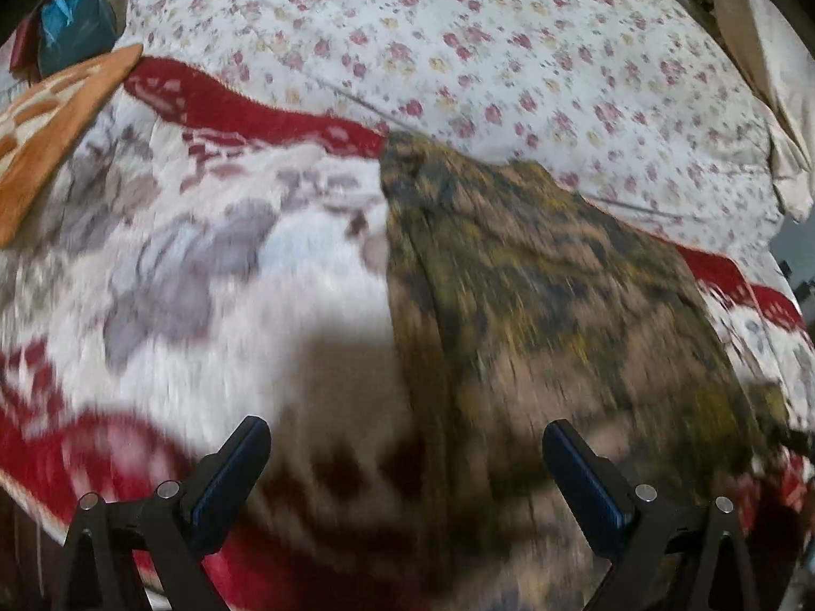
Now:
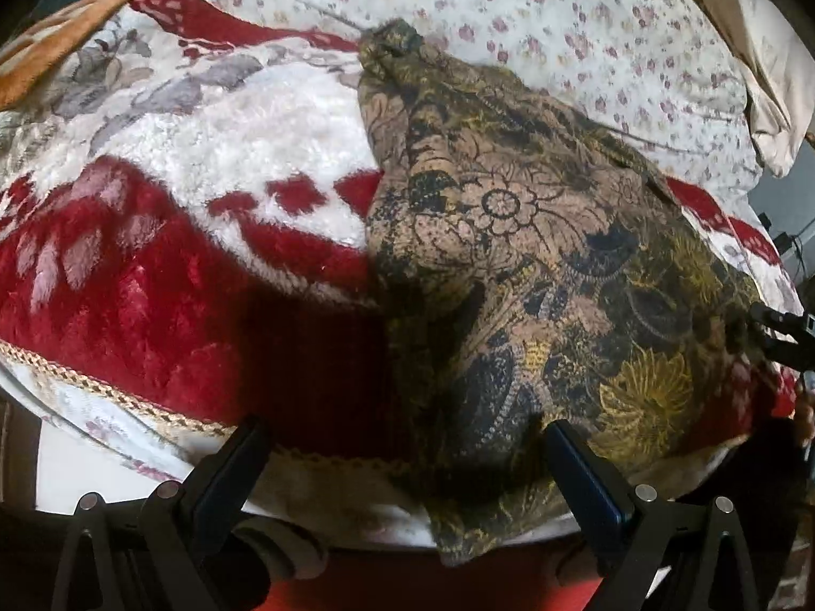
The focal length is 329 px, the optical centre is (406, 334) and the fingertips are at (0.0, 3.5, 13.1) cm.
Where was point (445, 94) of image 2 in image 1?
[481, 278]
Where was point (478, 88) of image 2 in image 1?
[516, 246]
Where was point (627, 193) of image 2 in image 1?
[657, 348]
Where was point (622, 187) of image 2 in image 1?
[653, 344]
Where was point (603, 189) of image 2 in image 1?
[634, 367]
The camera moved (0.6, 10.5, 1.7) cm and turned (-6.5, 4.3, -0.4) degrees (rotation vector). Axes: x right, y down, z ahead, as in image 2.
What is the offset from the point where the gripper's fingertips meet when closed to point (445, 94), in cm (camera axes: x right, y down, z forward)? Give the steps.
Match in image 1: (481, 278)
Lens distortion: too large to triangulate
Depth ≈ 17.1 cm
Right of the camera ≈ 2.5 cm
Down from the camera ≈ -15.6 cm
Offset = (right, down, depth) − fingertips = (2.5, -15.6, 17.1) − (0.0, 3.5, 13.1) = (2.5, -19.1, 4.0) cm
Is that point where the fingertips would close? no
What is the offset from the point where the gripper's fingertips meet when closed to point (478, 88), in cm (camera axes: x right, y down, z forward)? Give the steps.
Match in image 1: (516, 246)
Lens distortion: too large to triangulate
Depth ≈ 20.0 cm
Right of the camera ≈ 5.7 cm
Down from the camera ≈ -19.2 cm
Offset = (right, down, depth) − fingertips = (5.7, -19.2, 20.0) − (0.0, 3.5, 13.1) = (5.7, -22.7, 6.9) cm
Is that point where the fingertips would close? no
